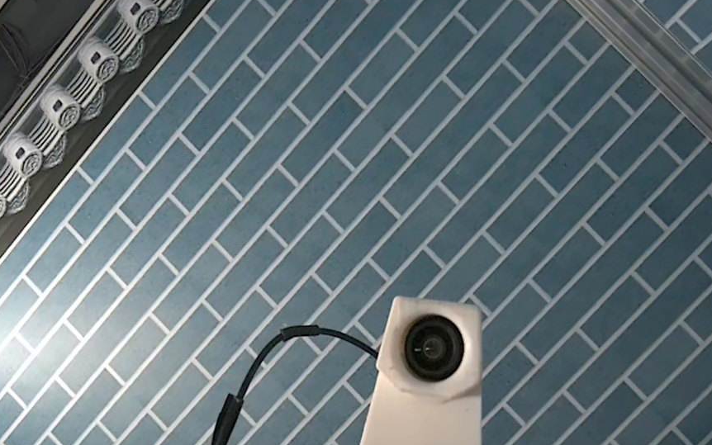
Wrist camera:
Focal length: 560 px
**Question:** Need depth of pixel (676, 295) from the camera. I need it in mm. Digits only.
**Answer:** 711

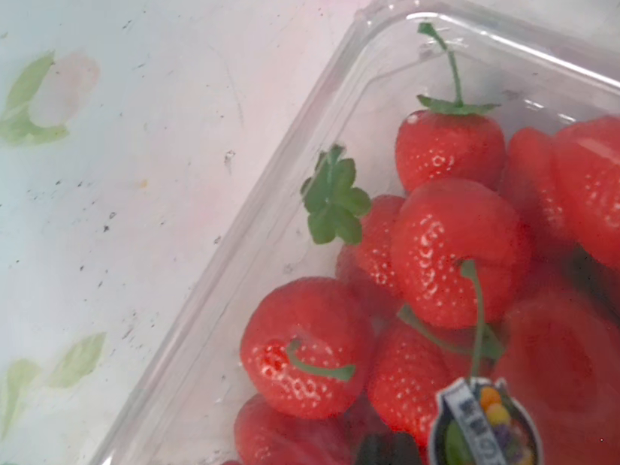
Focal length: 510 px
**Question:** Need depth of pixel (430, 301) from the camera. I need it in mm. Digits only.
**Answer:** 138

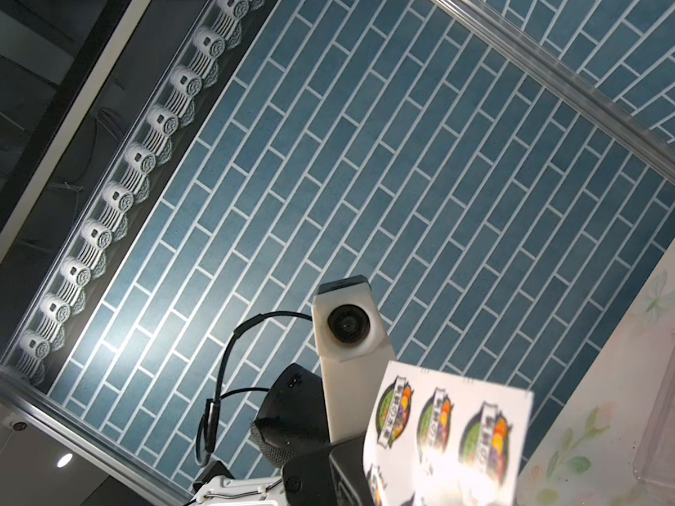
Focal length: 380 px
**Question:** Need depth of pixel (196, 374) from the camera. I need it in mm. Digits only.
**Answer:** 790

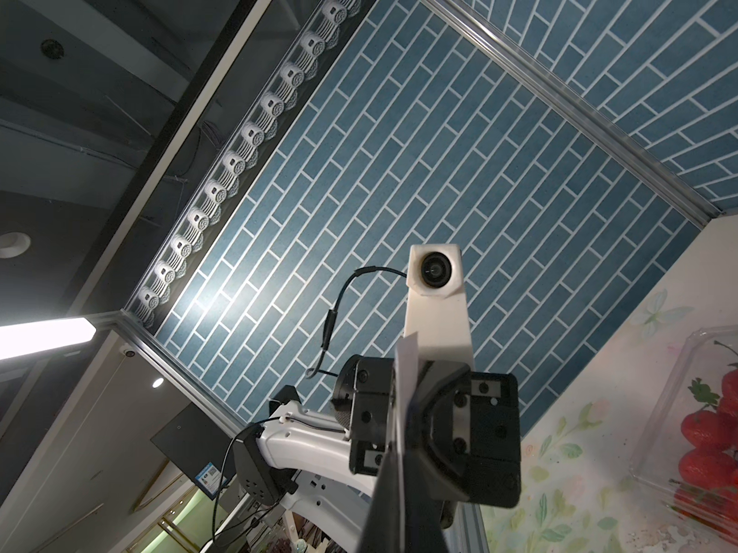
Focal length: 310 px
**Question:** Need depth of pixel (591, 93) from the camera. I need it in mm. Digits only.
**Answer:** 590

